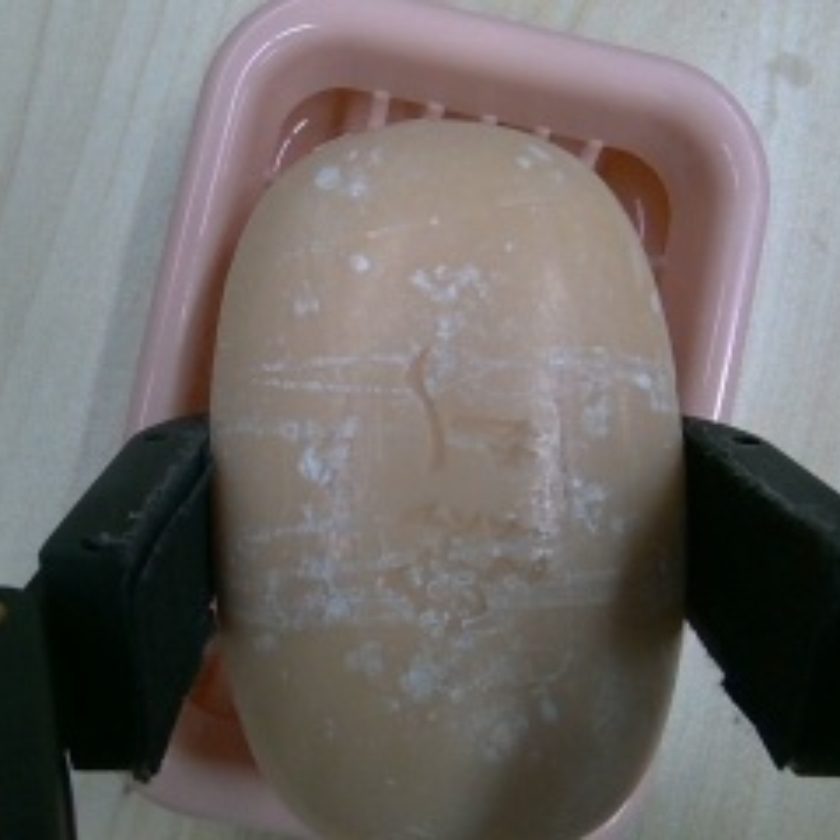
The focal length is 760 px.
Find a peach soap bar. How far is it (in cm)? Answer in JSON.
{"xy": [446, 474], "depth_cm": 7.5}
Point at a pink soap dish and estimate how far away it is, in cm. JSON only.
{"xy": [729, 166], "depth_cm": 11.2}
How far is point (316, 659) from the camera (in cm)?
7.6
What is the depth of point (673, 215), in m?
0.120
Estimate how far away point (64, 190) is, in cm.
13.9
